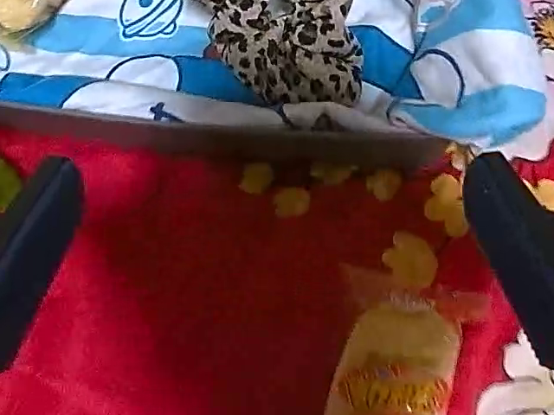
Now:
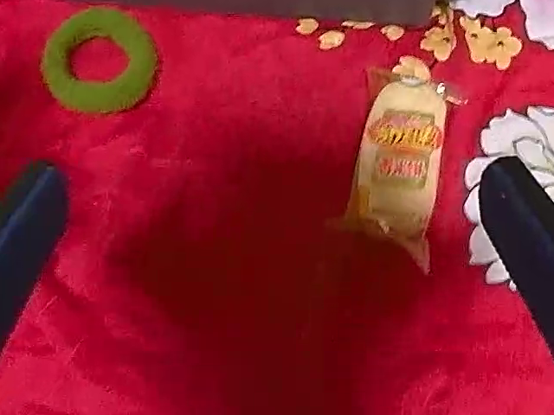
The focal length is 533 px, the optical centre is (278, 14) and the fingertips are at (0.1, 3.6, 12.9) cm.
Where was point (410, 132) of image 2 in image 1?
[402, 389]
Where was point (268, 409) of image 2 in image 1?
out of view
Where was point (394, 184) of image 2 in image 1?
out of view
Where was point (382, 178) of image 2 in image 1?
out of view
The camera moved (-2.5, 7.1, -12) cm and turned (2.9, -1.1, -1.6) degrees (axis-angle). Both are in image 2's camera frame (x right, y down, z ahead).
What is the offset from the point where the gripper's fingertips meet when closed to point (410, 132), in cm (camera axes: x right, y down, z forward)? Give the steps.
Match in image 1: (402, 389)
Lens distortion: too large to triangulate
Depth by eye ≈ 24.9 cm
Right of the camera ≈ 6.4 cm
Down from the camera ≈ 5.7 cm
Offset = (right, down, depth) − fingertips = (6.4, 5.7, 24.9) − (0.1, 3.6, 12.9) = (6.3, 2.1, 12.0) cm
Between the fingers? no
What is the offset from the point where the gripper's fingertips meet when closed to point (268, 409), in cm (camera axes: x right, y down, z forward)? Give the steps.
Match in image 1: out of view, so can't triangulate
Depth by eye ≈ 18.7 cm
Right of the camera ≈ -0.4 cm
Down from the camera ≈ 17.4 cm
Offset = (right, down, depth) − fingertips = (-0.4, 17.4, 18.7) − (0.1, 3.6, 12.9) = (-0.5, 13.8, 5.8) cm
Between the fingers? no
